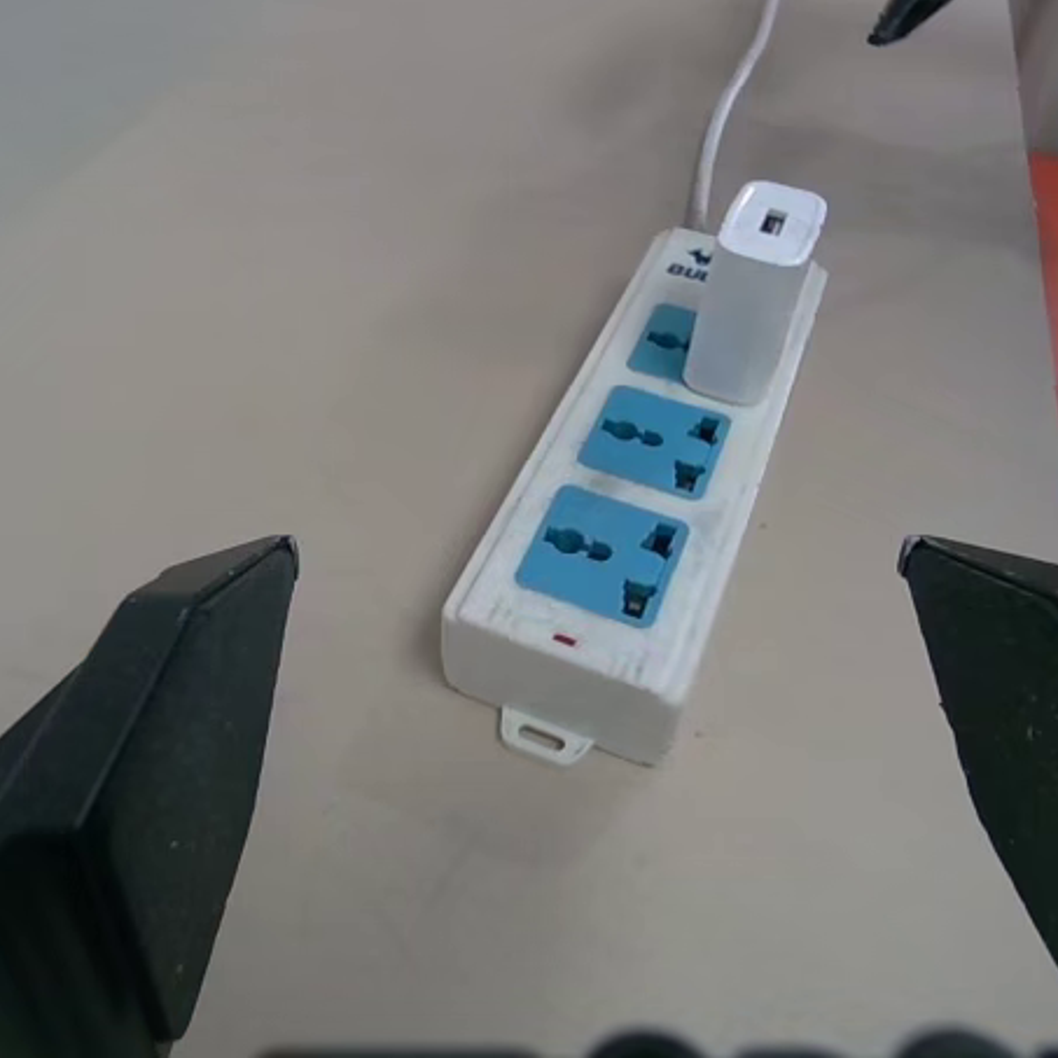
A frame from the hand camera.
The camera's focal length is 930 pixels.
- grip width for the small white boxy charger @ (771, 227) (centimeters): 2.3
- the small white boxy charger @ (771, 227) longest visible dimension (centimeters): 5.6
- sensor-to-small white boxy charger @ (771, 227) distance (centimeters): 23.1
